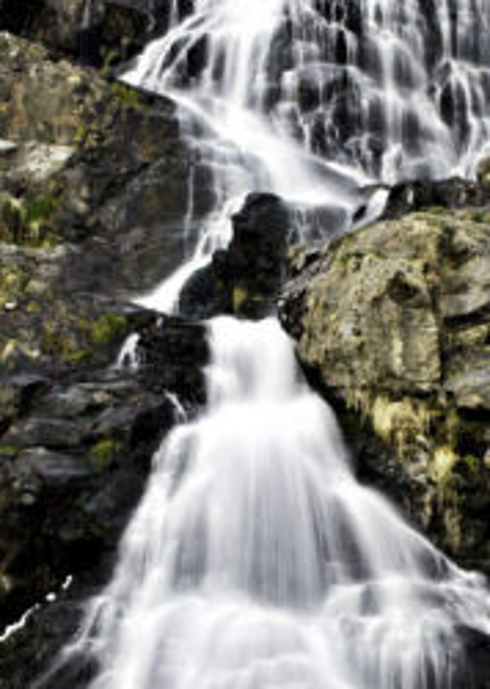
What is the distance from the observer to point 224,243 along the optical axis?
48.8 feet

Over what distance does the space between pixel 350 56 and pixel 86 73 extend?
14.3 ft

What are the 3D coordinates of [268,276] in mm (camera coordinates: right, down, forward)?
(307, -850, 14301)

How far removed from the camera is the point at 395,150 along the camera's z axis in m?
17.4

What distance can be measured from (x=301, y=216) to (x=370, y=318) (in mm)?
3522

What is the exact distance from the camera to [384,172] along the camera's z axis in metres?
17.1

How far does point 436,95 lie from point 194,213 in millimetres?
5020

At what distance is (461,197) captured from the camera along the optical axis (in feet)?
46.2

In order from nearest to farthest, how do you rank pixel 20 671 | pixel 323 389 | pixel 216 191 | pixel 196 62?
pixel 20 671 → pixel 323 389 → pixel 216 191 → pixel 196 62

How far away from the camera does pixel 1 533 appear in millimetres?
10175

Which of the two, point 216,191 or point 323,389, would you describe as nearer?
point 323,389

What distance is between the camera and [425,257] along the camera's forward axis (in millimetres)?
12151

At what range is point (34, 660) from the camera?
9.35 meters

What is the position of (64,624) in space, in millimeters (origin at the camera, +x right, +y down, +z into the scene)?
(-1609, 2480, 9626)

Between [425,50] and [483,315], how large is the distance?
8.45 meters

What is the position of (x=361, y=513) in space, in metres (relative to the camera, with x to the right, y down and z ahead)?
(1.16, 1.68, 10.76)

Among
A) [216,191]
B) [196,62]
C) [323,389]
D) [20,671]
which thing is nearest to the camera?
[20,671]

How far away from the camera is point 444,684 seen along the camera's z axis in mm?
8782

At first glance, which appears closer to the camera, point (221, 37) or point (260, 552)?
point (260, 552)

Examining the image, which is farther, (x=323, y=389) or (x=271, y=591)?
(x=323, y=389)

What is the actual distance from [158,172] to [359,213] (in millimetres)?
3226

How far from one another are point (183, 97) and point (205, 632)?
10.9 meters

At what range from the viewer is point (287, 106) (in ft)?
59.2
